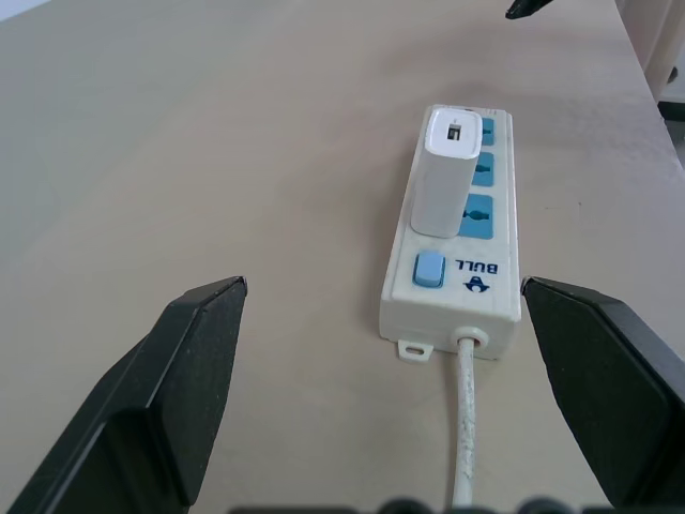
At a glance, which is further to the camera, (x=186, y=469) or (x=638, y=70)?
(x=638, y=70)

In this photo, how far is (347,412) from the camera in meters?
0.17

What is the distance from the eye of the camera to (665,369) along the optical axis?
6.2 centimetres

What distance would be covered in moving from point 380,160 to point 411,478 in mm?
195

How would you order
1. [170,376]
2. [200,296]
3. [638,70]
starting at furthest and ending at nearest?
1. [638,70]
2. [200,296]
3. [170,376]

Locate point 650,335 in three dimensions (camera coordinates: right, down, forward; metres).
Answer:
(0.050, 0.013, 0.068)

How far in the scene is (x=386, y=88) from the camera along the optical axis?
35.2cm

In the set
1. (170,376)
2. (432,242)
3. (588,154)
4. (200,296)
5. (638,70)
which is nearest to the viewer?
(170,376)

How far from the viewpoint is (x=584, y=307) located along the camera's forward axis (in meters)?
0.08

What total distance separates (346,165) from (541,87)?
0.19 meters

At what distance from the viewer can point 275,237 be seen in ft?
0.78

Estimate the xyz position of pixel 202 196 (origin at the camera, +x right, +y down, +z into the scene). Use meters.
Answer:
(-0.087, -0.039, 0.264)

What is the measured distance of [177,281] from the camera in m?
0.22

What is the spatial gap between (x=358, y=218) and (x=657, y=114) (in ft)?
0.83

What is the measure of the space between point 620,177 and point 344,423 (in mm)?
232

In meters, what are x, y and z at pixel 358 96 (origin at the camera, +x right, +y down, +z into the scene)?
(0.013, -0.132, 0.343)

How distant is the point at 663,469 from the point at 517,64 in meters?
0.39

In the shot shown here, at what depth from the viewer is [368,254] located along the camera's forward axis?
225 millimetres

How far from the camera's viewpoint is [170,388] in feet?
0.20

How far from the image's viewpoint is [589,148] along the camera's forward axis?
286 mm

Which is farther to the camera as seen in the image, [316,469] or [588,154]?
[588,154]

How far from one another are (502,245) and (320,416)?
10.8cm

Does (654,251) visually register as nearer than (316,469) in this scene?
No
